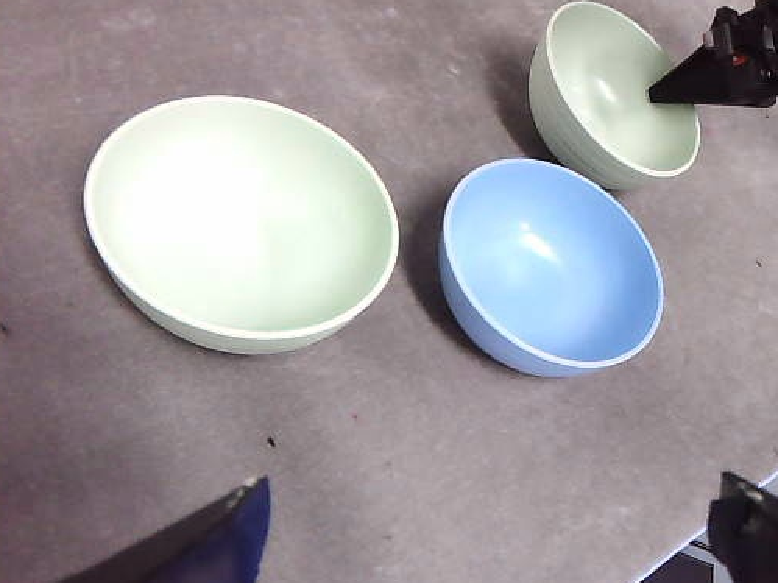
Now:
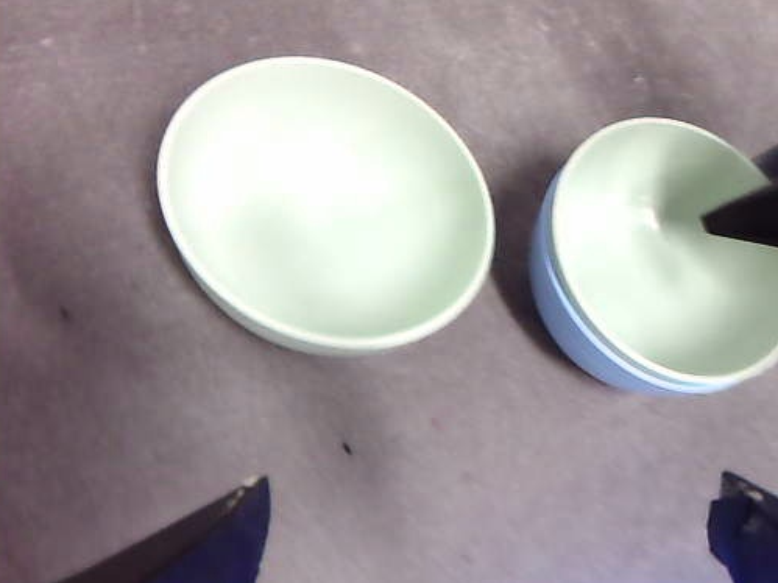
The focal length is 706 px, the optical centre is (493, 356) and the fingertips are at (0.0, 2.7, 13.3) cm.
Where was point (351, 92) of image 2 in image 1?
[262, 124]
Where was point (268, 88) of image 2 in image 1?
[185, 124]
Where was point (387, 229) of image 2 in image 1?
[305, 243]
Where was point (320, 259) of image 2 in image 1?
[244, 272]
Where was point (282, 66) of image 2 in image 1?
[195, 104]
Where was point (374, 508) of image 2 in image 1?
[298, 495]
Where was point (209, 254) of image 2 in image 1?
[137, 270]
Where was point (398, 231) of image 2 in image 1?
[315, 244]
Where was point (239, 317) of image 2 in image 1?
[166, 322]
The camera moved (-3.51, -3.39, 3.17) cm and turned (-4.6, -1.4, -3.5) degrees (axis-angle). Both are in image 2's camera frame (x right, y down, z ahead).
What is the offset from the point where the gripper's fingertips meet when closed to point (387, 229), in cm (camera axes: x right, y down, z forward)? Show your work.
Same point in image 1: (305, 243)
Lens distortion: small
Corrected for the turn = (305, 243) rotated by (4.6, 1.4, 3.5) degrees = (329, 174)
Disparity in x = 329 - 387 = -58 px
Pixels from centre = 329 - 493 = -164 px
Depth = (focal length * move right - pixels from centre * move ahead) / disparity = (706 * (-3.51) - (-164) * 3.17) / (-58) = (-2478.06 - (-519.88)) / (-58) = -1958.18 / (-58) = 33.8 cm
Right of the camera = (x - centre x) * depth / focal length = (387 - 493) * 33.8 / 706 = -5.1 cm
Down from the camera = (y - centre y) * depth / focal length = (229 - 356) * 33.8 / 706 = -6.1 cm
Offset = (right, down, depth) - fingertips = (-5.1, -6.1, 33.8) - (0.0, 2.7, 13.3) = (-5.1, -8.8, 20.5) cm
Would the fingertips close on that exact spot? no
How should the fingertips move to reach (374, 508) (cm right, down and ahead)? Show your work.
Same point in image 1: (298, 495)
Lens distortion: small
Corrected for the turn = (298, 495) rotated by (4.6, 1.4, 3.5) degrees = (312, 425)
Disparity in y = 425 - 508 = -83 px
Pixels from centre = 425 - 356 = 69 px
Depth = (focal length * move down - pixels from centre * move ahead) / disparity = (706 * (-3.39) - 69 * 3.17) / (-83) = (-2393.34 - 218.73) / (-83) = -2612.07 / (-83) = 31.5 cm
Right of the camera = (x - centre x) * depth / focal length = (374 - 493) * 31.5 / 706 = -5.3 cm
Down from the camera = (y - centre y) * depth / focal length = (508 - 356) * 31.5 / 706 = 6.8 cm
Offset = (right, down, depth) - fingertips = (-5.3, 6.8, 31.5) - (0.0, 2.7, 13.3) = (-5.3, 4.1, 18.2) cm
Would the fingertips close on that exact spot? no
